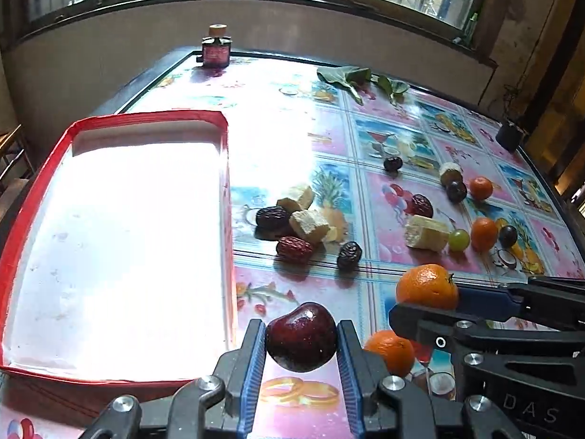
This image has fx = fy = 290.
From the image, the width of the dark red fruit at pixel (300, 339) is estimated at 3 centimetres.
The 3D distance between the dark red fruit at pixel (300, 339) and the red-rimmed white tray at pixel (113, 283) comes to 17 centimetres.
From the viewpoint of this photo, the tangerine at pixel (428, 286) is 15 centimetres away.
